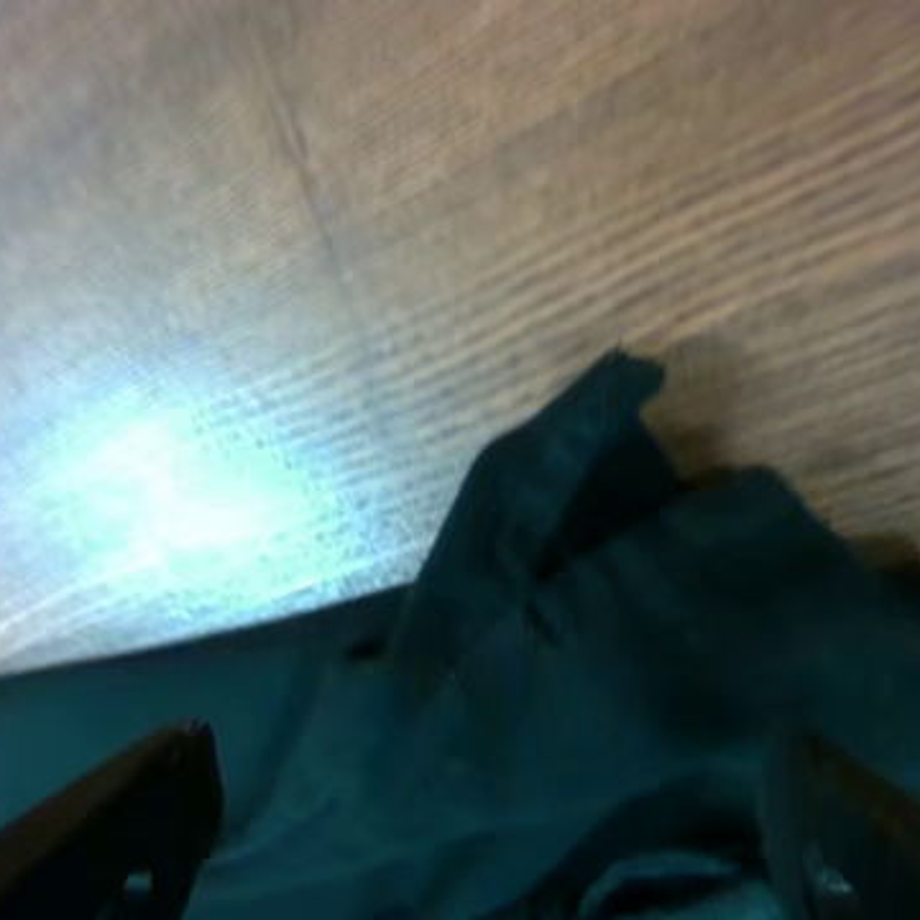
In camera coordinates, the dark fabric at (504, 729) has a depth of 0.140 metres.
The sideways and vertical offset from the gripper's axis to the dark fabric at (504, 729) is 0.003 metres to the right and 0.029 metres down.
